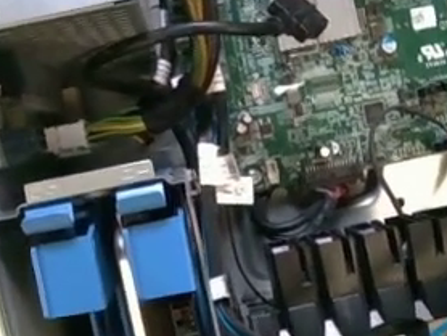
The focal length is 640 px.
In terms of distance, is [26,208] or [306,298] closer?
[26,208]

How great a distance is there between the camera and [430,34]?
1.169 ft

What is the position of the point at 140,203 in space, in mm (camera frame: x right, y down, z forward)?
(-28, 12, 209)

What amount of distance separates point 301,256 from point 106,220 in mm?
98

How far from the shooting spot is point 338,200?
37.0cm

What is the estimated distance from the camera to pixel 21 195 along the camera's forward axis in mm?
231

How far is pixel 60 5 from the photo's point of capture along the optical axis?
0.656ft

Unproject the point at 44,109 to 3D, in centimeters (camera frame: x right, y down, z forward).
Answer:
(-7.7, -2.5, 27.0)

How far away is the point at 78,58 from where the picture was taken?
0.950 ft

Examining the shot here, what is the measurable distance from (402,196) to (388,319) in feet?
0.376

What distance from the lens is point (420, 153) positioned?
360 millimetres

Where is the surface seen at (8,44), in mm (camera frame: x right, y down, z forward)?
(-77, -44, 225)

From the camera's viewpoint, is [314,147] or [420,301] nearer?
[420,301]

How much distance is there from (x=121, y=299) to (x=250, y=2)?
19.1 cm

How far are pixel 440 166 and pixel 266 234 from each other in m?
0.115

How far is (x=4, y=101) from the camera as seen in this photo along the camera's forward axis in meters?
0.234

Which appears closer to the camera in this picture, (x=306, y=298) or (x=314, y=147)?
(x=306, y=298)

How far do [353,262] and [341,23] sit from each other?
0.132 metres

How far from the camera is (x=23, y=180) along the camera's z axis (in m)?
0.237

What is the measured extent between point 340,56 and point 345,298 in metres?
0.139

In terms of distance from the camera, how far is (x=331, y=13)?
0.340 m

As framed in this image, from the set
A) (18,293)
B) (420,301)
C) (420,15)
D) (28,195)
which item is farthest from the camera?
(420,15)

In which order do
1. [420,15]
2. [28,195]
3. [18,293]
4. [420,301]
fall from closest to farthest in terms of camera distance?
[28,195] → [18,293] → [420,301] → [420,15]
